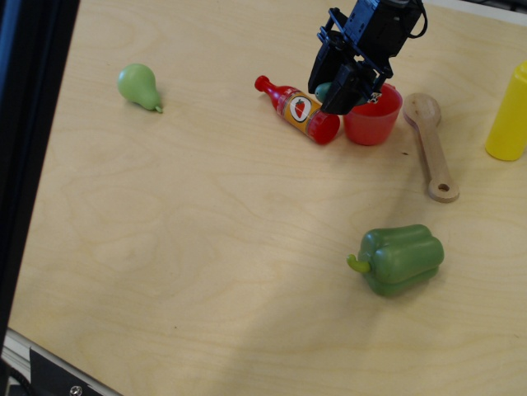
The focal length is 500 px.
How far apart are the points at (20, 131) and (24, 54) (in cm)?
2.4
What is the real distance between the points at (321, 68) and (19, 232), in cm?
34.1
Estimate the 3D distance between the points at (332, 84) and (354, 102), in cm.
3.9
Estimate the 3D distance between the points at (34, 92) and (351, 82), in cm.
30.8
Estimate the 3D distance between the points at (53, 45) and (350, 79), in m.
0.303
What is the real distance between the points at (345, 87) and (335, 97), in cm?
1.5
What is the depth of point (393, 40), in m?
0.419
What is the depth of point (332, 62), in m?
0.453
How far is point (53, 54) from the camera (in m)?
0.150
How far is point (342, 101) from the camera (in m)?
0.444
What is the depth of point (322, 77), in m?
0.462
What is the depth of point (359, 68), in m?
0.417
